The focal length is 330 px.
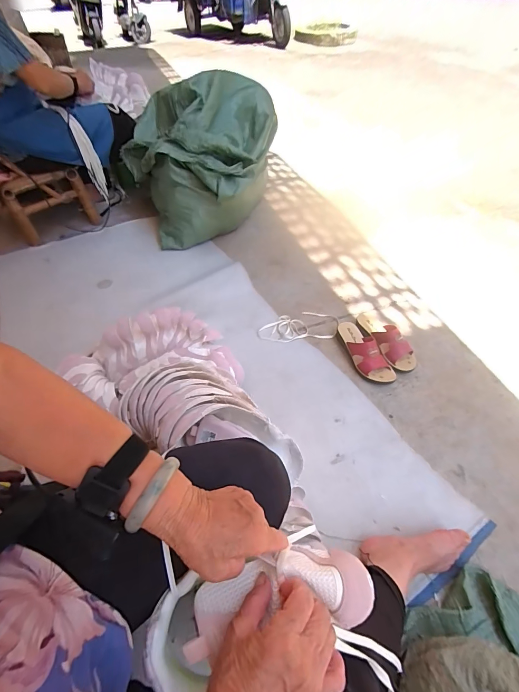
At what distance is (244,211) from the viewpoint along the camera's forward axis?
1.25m

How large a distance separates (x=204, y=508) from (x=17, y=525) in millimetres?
169

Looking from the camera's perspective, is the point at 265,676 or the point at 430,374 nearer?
the point at 265,676

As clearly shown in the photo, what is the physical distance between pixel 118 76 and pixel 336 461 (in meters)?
1.79

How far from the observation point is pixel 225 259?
1183 millimetres

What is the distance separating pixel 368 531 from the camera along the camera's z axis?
2.183ft

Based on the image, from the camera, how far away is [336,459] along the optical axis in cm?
76.0

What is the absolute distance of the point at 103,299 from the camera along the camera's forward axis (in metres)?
1.14

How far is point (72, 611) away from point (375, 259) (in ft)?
4.05

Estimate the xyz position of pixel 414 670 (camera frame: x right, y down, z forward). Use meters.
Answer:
(0.233, 0.487, 0.490)

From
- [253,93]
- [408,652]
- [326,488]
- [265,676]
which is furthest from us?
[253,93]

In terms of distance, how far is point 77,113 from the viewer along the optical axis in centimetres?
113.8

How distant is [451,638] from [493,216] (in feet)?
5.26

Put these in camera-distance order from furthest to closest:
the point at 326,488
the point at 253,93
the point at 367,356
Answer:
1. the point at 253,93
2. the point at 367,356
3. the point at 326,488

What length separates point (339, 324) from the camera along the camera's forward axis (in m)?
1.01

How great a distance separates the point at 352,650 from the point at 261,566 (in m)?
0.12

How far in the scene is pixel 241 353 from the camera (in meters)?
0.93

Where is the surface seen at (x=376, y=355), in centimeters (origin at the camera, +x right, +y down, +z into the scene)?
(31.5, 2.5, 87.5)

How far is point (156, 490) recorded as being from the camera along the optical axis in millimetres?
264

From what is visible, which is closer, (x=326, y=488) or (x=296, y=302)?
(x=326, y=488)

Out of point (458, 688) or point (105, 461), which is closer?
point (105, 461)

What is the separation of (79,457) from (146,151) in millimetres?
1275

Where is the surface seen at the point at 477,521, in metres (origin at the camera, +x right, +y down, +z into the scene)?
(0.448, 0.361, 0.671)
